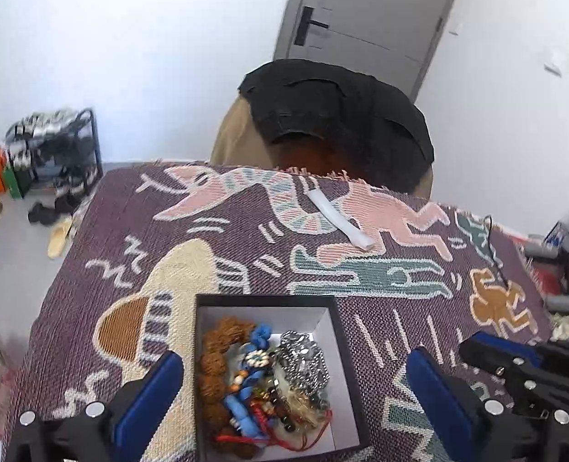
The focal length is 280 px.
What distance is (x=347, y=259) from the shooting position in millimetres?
331

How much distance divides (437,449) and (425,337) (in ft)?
0.416

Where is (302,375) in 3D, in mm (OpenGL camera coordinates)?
(14, -111, -196)

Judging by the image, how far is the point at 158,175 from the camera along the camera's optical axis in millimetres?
361

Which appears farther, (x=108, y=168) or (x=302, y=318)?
(x=108, y=168)

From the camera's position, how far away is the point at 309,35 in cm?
123.1

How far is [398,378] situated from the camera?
222 millimetres

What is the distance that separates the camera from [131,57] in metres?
1.156

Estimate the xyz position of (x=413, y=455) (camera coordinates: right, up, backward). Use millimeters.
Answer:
(111, -189, -163)

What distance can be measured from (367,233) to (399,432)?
260mm

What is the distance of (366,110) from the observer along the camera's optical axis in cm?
57.3

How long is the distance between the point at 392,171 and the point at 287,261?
404mm

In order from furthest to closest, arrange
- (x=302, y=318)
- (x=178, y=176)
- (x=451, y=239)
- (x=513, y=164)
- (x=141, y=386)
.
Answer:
(x=513, y=164) > (x=451, y=239) > (x=178, y=176) > (x=302, y=318) > (x=141, y=386)

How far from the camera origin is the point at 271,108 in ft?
1.623

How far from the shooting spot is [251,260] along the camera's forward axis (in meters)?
0.299

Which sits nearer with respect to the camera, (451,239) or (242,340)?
(242,340)

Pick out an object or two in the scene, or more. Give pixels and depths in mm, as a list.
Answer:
- black garment (337, 112): 552 mm
- black box (339, 337): 191 mm
- white strip (341, 220): 373 mm
- patterned purple cloth (250, 240): 322 mm
